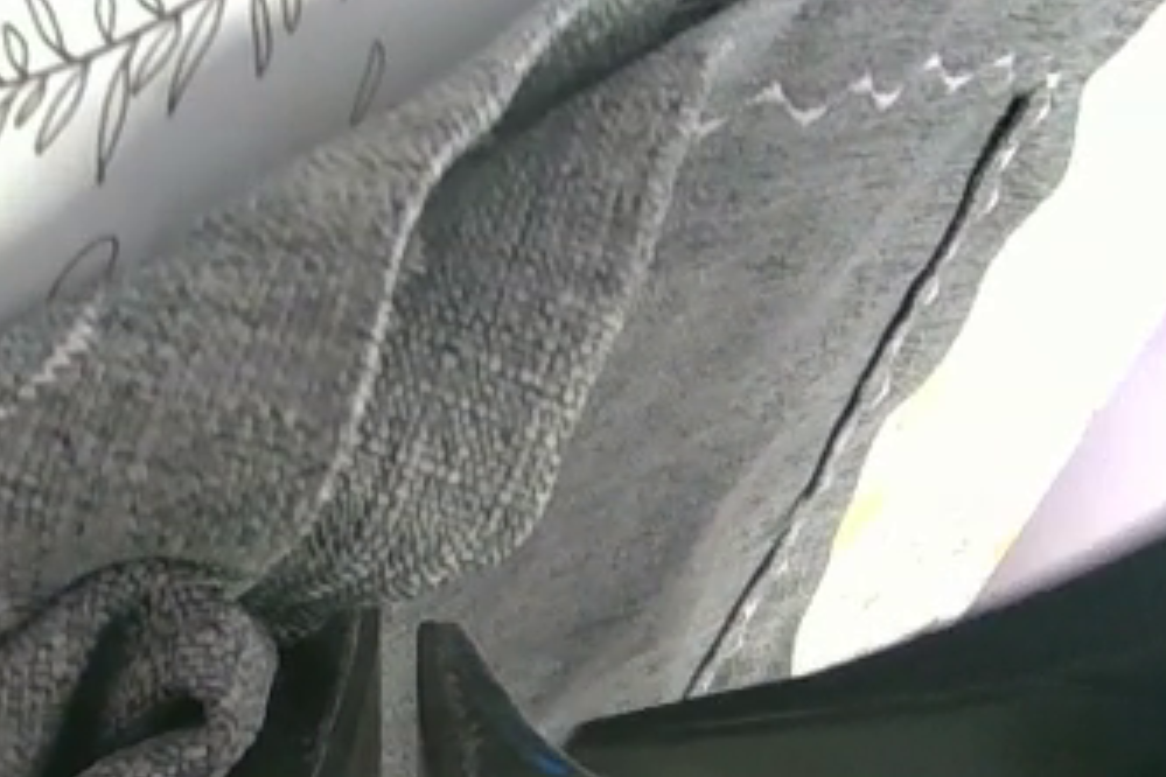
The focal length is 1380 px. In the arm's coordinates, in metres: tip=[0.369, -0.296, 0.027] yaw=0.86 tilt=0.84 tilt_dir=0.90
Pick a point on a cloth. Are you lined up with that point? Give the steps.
Cloth: at (554, 323)
Going straight down, the gripper lands at: (343, 605)
Gap right in the image ≈ 0.009 m
Gap up in the image ≈ 0.046 m
Image right, in the arm's axes = (cos(yaw), sin(yaw)) = (cos(0.86), sin(0.86)) = (0.652, 0.758)
Image up, in the arm's axes = (-sin(yaw), cos(yaw)) = (-0.758, 0.652)
Move = gap right · image right + gap up · image up = 0.009 · (0.652, 0.758) + 0.046 · (-0.758, 0.652) = (-0.029, 0.037) m
New position = tip + move = (0.369, -0.296) + (-0.029, 0.037) = (0.340, -0.259) m
Length of the move = √((-0.029)² + 0.037²) = 0.047 m
Lined up (within 0.02 m)? 0.047 ≥ 0.02, so no
